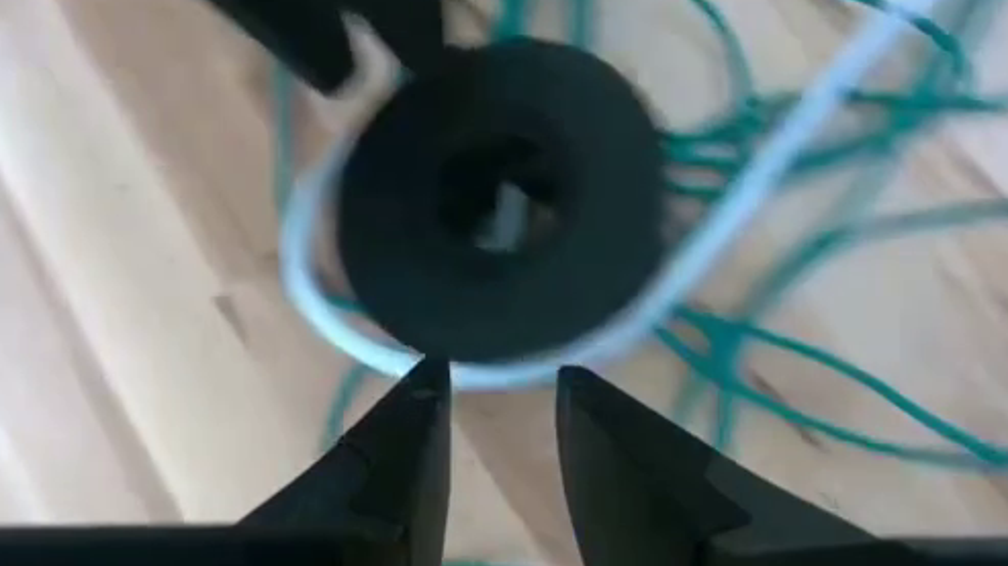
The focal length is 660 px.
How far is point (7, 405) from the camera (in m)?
0.212
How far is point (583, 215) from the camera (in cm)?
12.6
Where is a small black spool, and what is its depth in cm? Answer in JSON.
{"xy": [526, 117], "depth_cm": 13.3}
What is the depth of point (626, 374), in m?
0.160
